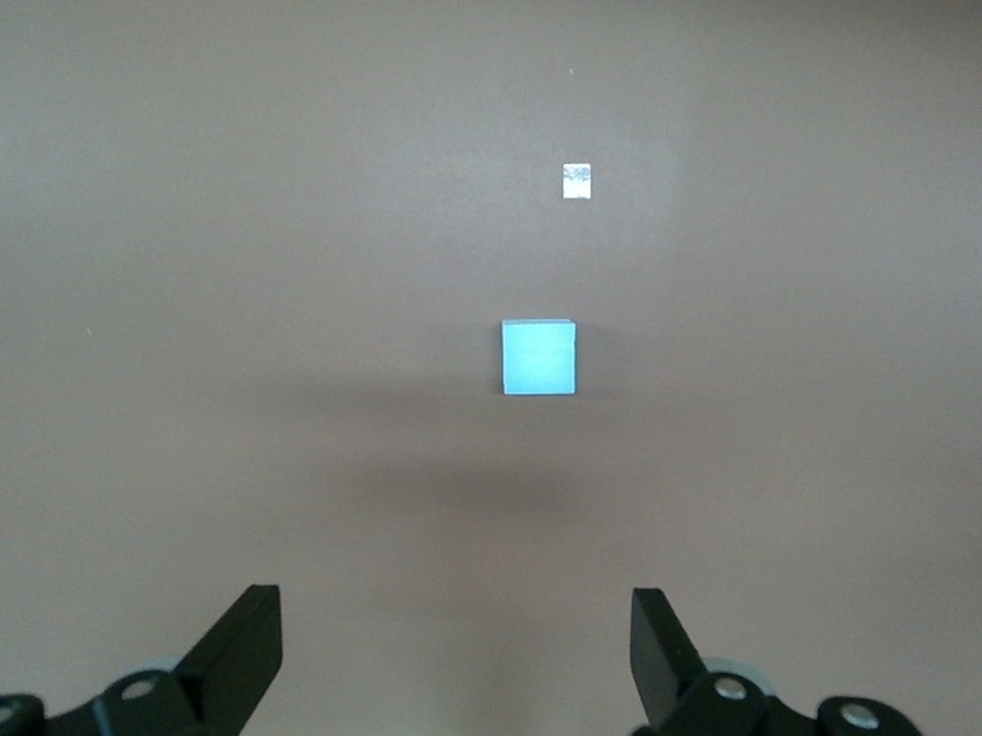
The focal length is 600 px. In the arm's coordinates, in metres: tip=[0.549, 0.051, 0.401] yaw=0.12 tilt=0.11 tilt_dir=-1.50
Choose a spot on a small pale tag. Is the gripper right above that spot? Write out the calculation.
Small pale tag: pixel (577, 181)
Spot straight below the gripper: (487, 356)
Offset right in the image: about 0.085 m
Offset up in the image: about 0.158 m
Image right, in the arm's axes = (cos(yaw), sin(yaw)) = (cos(0.12), sin(0.12)) = (0.993, 0.120)
Image up, in the arm's axes = (-sin(yaw), cos(yaw)) = (-0.120, 0.993)
Move = offset right * image right + offset up * image up = 0.085 * (0.993, 0.120) + 0.158 * (-0.120, 0.993) = (0.065, 0.167) m
Target = tip + move = (0.549, 0.051) + (0.065, 0.167) = (0.614, 0.218) m
Length of the move = sqrt(0.065^2 + 0.167^2) = 0.179 m
Lined up (within 0.02 m)? 0.179 >= 0.02, so no
